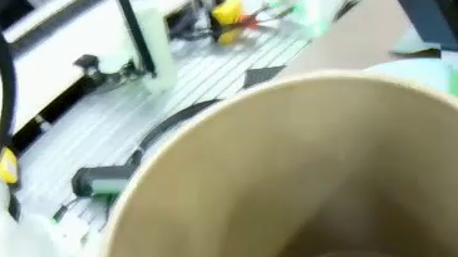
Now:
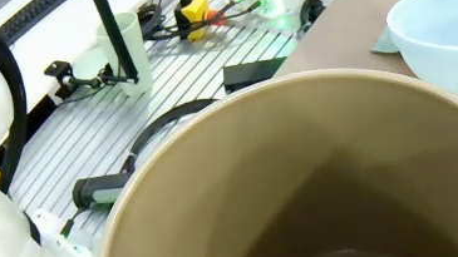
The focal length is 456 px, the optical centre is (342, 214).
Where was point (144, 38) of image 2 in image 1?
[173, 37]
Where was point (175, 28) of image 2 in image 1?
[206, 30]
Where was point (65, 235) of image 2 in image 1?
[57, 220]
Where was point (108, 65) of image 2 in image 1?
[131, 60]
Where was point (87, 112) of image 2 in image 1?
[107, 105]
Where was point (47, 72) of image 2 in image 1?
[75, 64]
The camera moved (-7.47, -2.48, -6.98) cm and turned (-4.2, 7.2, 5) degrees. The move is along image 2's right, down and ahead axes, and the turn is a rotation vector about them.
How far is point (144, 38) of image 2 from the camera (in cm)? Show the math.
Same point in image 1: (173, 37)
Lens distortion: too large to triangulate
Estimated depth ≈ 88.5 cm
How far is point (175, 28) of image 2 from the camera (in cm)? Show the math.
Same point in image 1: (206, 30)
Lens distortion: too large to triangulate
Estimated depth ≈ 90.7 cm
